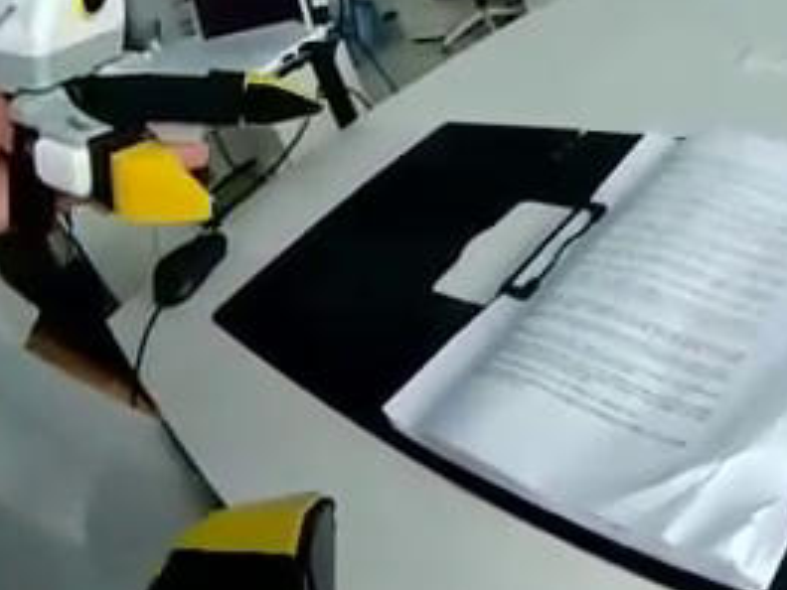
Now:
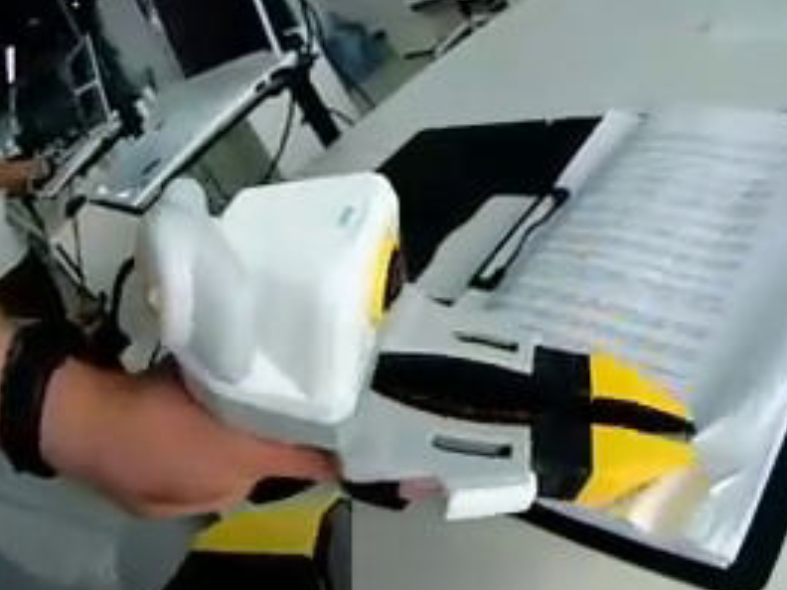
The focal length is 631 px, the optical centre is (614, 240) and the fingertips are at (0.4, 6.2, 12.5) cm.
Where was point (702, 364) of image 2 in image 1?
[737, 388]
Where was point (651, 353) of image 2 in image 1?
[687, 373]
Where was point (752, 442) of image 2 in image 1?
out of view
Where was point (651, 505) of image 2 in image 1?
[683, 526]
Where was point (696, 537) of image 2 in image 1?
[730, 563]
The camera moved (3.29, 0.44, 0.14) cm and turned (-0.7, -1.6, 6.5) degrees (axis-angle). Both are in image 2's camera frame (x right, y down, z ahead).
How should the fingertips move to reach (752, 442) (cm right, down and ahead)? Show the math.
Match in image 1: out of view, so can't triangulate
Depth by eye ≈ 22.8 cm
Right of the camera ≈ 5.3 cm
Down from the camera ≈ 7.7 cm
From the fingertips = (right, down, depth) - fingertips = (5.3, 7.7, 22.8) - (0.4, 6.2, 12.5) = (4.9, 1.5, 10.3) cm
Between the fingers? no
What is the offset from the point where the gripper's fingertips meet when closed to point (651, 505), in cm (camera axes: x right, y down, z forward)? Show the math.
Match in image 1: (683, 526)
Lens distortion: too large to triangulate
Depth by eye ≈ 21.9 cm
Right of the camera ≈ 1.4 cm
Down from the camera ≈ 9.8 cm
From the fingertips = (right, down, depth) - fingertips = (1.4, 9.8, 21.9) - (0.4, 6.2, 12.5) = (1.0, 3.6, 9.4) cm
Between the fingers? no
